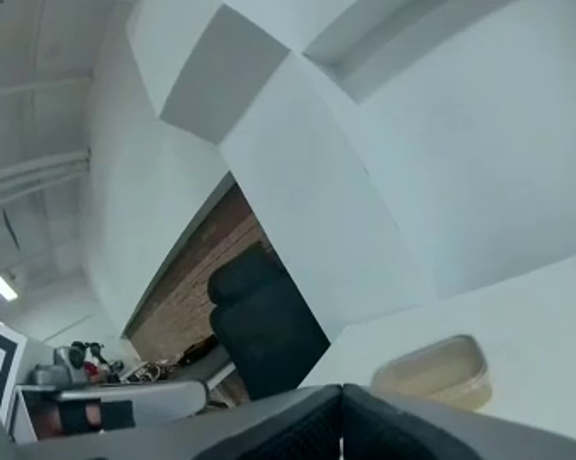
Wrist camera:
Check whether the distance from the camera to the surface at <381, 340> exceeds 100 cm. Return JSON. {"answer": false}
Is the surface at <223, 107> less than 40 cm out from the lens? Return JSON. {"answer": false}
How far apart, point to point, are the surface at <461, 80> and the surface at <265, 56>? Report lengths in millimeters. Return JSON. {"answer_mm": 489}
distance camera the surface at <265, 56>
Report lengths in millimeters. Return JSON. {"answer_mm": 613}
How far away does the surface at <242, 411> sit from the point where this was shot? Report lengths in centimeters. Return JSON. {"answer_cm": 7.6}
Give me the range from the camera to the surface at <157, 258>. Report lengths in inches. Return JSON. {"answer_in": 64.2}
